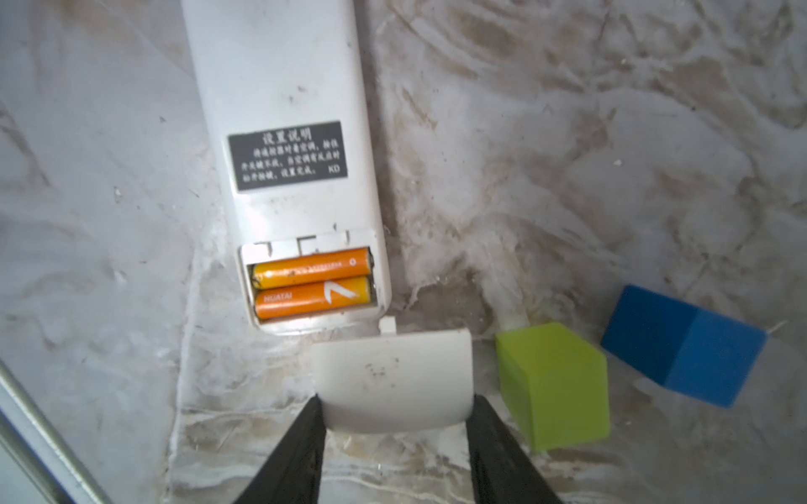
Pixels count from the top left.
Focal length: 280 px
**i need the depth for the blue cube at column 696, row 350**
3.9 in.

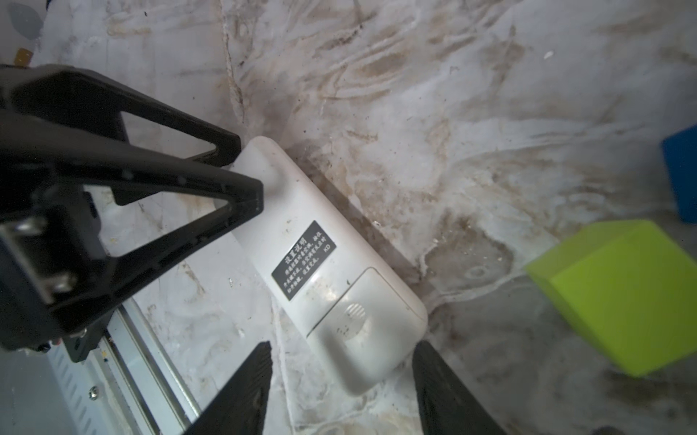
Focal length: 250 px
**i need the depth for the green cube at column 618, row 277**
2.7 in.

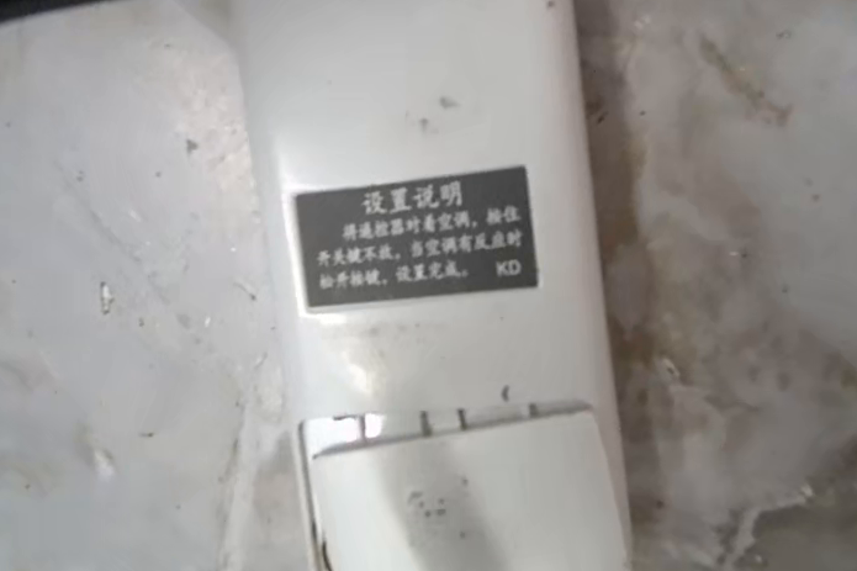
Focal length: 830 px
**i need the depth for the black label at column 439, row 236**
5.0 in.

